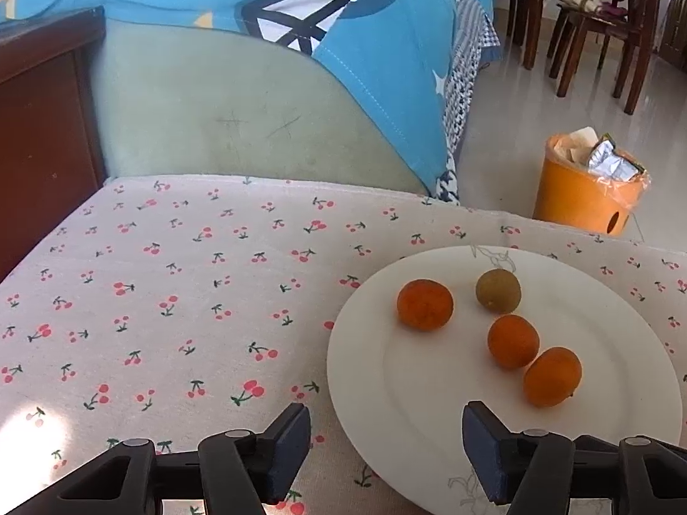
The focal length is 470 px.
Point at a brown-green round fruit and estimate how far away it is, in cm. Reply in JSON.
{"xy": [498, 290], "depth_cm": 28.1}
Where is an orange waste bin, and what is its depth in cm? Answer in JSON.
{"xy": [587, 194], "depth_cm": 70.6}
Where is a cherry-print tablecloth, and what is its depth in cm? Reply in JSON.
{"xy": [137, 319], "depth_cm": 26.4}
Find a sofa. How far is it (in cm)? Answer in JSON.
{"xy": [237, 119], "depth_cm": 35.2}
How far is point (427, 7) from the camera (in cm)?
28.6
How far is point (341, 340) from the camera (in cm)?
25.3
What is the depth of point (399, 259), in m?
0.335
